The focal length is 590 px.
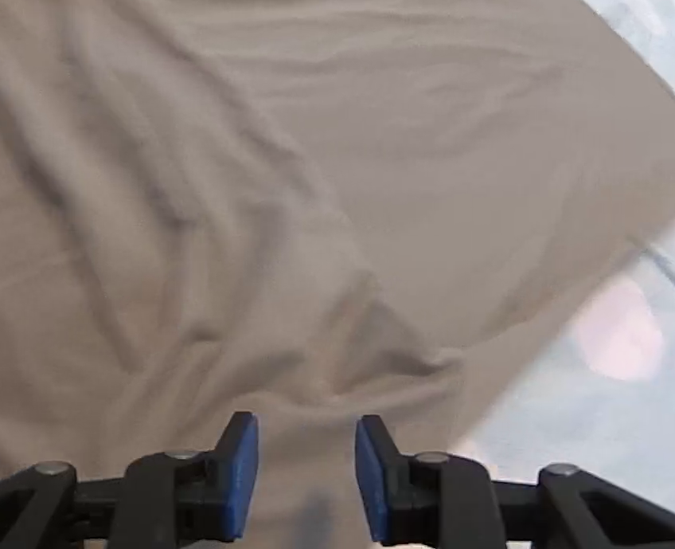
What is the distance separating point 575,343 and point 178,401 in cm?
19.1

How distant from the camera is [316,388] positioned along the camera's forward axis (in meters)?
0.22

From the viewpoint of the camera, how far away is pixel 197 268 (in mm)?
231

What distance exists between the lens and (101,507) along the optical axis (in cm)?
8.4

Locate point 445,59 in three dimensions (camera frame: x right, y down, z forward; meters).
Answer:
(0.066, -0.129, 0.341)

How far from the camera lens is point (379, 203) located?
0.27 m

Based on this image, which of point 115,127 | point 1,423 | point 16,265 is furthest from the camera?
point 115,127

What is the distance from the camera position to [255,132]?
268mm

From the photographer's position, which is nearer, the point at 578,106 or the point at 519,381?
the point at 519,381

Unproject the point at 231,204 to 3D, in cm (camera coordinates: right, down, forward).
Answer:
(-4.5, -3.0, 24.9)

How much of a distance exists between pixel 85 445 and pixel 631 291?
0.29 metres

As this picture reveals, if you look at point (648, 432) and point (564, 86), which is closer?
point (648, 432)

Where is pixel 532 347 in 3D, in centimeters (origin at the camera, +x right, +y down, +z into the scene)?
(9.0, 3.3, 26.4)

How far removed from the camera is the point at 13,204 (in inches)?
8.64

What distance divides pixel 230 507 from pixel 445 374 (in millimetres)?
162

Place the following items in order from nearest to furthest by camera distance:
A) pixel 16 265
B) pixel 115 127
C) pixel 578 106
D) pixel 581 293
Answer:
1. pixel 16 265
2. pixel 115 127
3. pixel 581 293
4. pixel 578 106

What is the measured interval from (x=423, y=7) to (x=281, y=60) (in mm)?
123

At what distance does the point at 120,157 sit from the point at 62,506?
0.638 ft

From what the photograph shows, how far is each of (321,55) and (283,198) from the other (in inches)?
3.94

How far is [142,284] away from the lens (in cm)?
22.2

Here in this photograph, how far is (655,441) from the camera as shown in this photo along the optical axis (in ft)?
0.89

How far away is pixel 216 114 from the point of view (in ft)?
0.88

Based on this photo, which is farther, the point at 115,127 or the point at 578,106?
the point at 578,106
